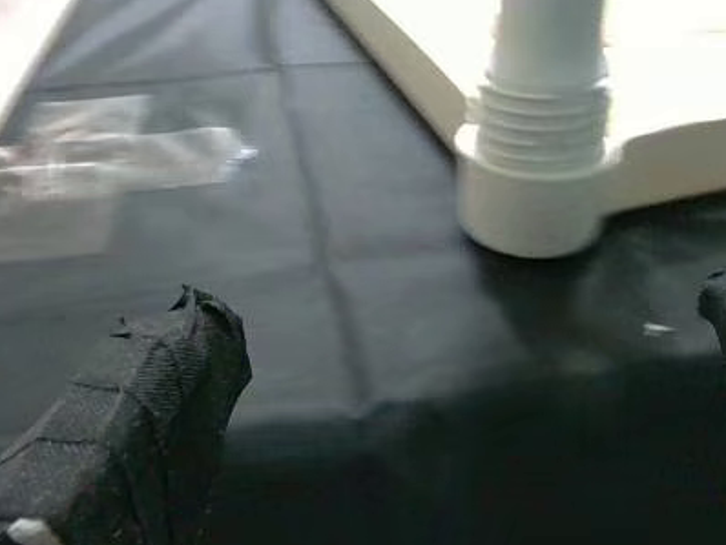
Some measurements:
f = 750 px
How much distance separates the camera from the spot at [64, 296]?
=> It's about 10.6 in away.
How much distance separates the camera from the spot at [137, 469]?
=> It's about 2.8 in away.
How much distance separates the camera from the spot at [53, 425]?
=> It's about 2.8 in away.
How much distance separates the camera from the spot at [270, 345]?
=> It's about 9.6 in away.
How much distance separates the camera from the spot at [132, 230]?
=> It's about 11.9 in away.
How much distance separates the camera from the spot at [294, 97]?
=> It's about 16.0 in away.
